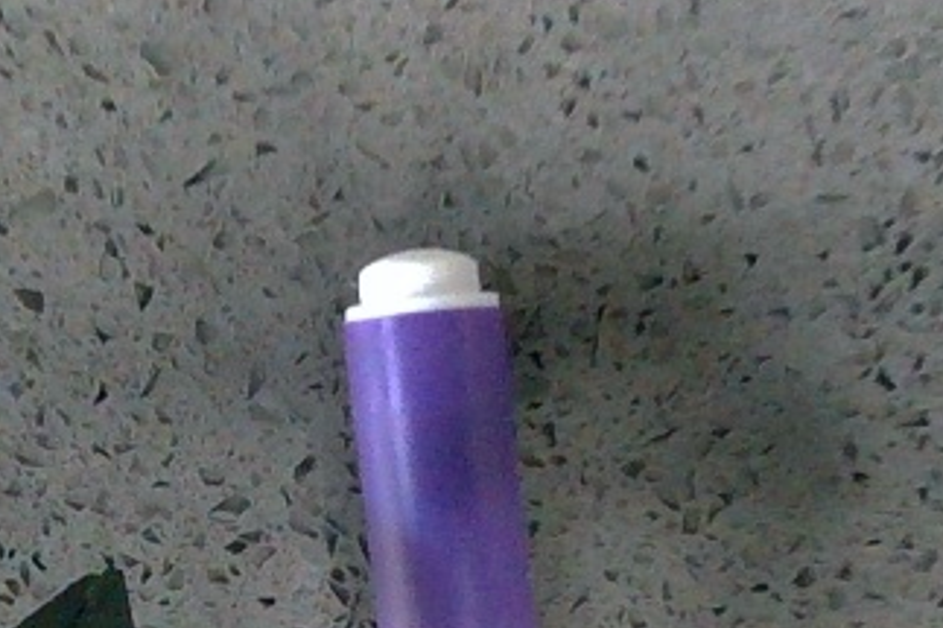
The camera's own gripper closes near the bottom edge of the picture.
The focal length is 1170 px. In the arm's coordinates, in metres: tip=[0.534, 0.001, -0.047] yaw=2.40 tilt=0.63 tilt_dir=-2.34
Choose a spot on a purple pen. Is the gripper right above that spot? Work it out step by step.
Purple pen: at (424, 337)
Where the gripper would land: (566, 603)
Offset right in the image: about -0.015 m
Offset up in the image: about 0.025 m
Image right, in the arm's axes = (cos(yaw), sin(yaw)) = (cos(2.40), sin(2.40)) = (-0.737, 0.675)
Image up, in the arm's axes = (-sin(yaw), cos(yaw)) = (-0.675, -0.737)
Move = offset right * image right + offset up * image up = -0.015 * (-0.737, 0.675) + 0.025 * (-0.675, -0.737) = (-0.006, -0.029) m
New position = tip + move = (0.534, 0.001) + (-0.006, -0.029) = (0.528, -0.028) m
Distance to move = sqrt((-0.006)^2 + (-0.029)^2) = 0.030 m
Lined up (within 0.02 m)? 0.030 >= 0.02, so no
